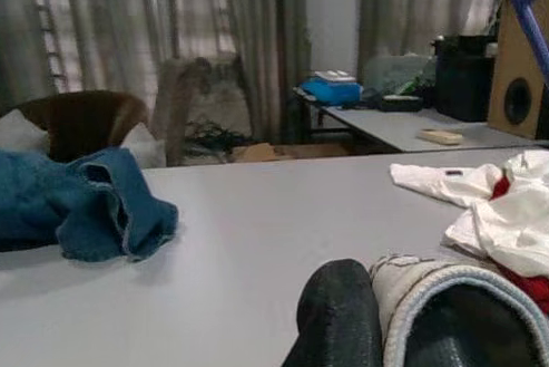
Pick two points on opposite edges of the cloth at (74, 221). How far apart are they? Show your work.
True size ≈ 10.6 cm
Opposite edges: (73, 257), (78, 159)
Size in pixels = √((78 - 73)² + (257 - 159)²) = 98 px
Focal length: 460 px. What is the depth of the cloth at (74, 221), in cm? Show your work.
Depth = focal length · true size / size in pixels = 460 · 10.6 / 98 = 49.8 cm
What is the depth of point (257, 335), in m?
0.372
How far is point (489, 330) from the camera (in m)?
0.070
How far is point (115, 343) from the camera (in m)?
0.364
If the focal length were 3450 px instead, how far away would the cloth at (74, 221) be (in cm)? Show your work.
Depth = focal length · true size / size in pixels = 3450 · 10.6 / 98 = 373.2 cm
